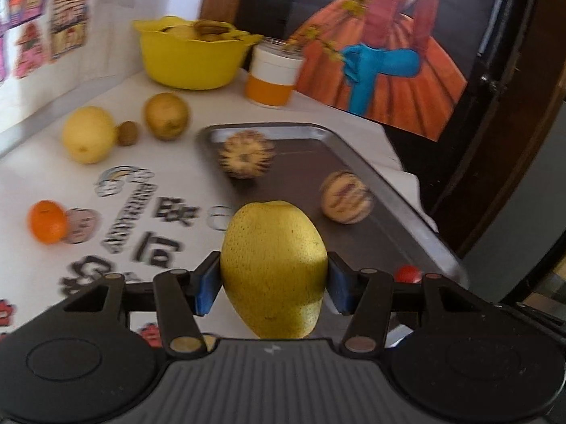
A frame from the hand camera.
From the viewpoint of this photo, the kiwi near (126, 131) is 11.2 in away.
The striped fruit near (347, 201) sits 10.1 in from the camera.
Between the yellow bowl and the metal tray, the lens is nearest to the metal tray.
